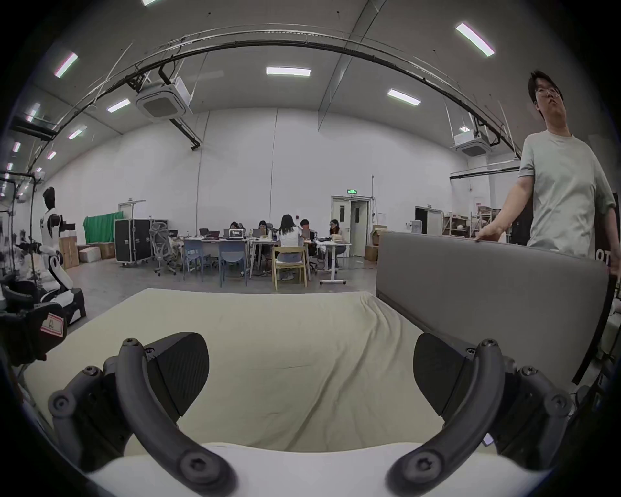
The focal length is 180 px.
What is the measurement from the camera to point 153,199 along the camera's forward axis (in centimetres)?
499.2

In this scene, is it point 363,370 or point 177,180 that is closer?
point 363,370

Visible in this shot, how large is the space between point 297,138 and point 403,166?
14.455ft

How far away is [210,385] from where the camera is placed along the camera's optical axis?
1.488ft

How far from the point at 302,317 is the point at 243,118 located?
7031mm

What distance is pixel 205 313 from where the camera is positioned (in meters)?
0.971

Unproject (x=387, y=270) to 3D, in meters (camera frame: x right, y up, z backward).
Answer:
(0.561, -0.157, -1.250)

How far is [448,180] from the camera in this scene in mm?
7076

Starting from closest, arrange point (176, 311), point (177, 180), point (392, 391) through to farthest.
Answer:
point (392, 391) → point (176, 311) → point (177, 180)

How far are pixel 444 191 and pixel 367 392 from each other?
9.689m

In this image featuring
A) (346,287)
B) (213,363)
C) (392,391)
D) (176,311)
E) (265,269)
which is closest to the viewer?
(392,391)

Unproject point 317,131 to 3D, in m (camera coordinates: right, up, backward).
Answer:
(0.273, 4.253, -5.795)

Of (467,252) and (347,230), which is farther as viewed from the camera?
(347,230)

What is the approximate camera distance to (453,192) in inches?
284.12

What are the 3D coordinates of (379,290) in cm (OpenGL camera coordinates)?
(54.5, -32.2, -135.6)

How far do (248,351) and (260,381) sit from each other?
0.610 ft

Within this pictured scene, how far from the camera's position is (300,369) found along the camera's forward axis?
0.598 m

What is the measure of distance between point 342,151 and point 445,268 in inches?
254.22

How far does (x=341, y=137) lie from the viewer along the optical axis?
5960mm

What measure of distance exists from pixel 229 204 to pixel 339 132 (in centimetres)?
472.6

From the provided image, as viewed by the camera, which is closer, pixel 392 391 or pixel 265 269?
pixel 392 391

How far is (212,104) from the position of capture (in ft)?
15.073

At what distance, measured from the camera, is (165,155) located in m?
4.867
